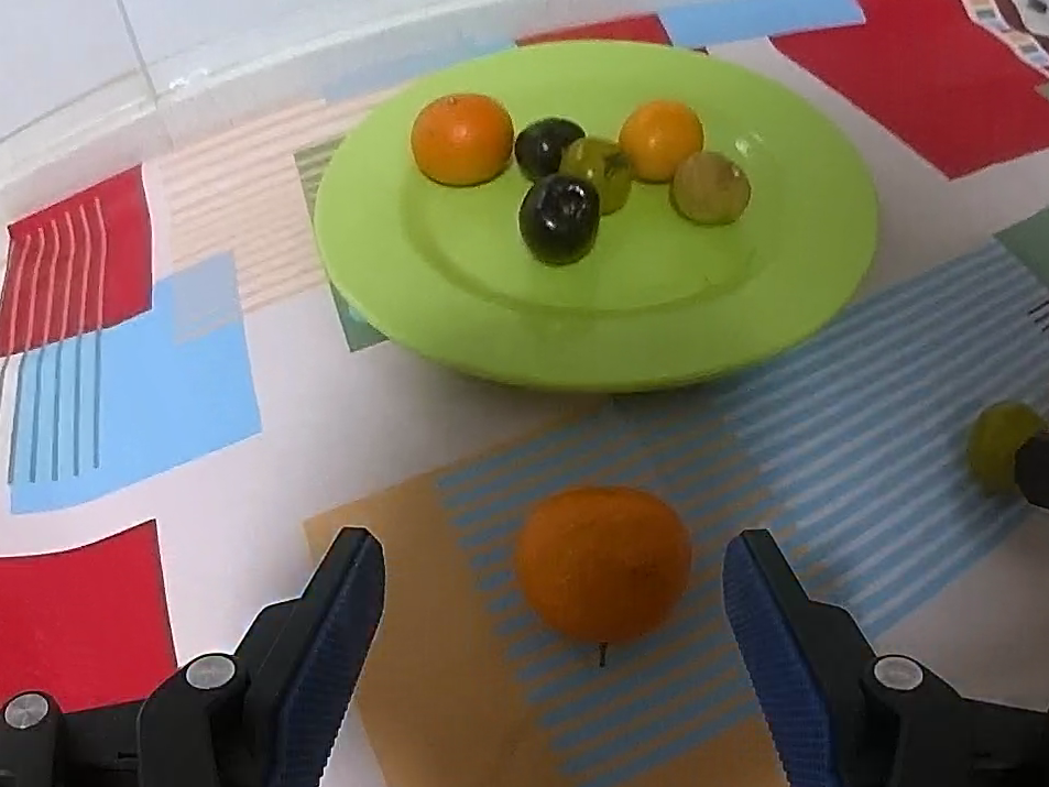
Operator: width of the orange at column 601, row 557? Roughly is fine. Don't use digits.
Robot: Forty millimetres
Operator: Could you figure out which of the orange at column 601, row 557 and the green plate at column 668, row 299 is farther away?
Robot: The green plate
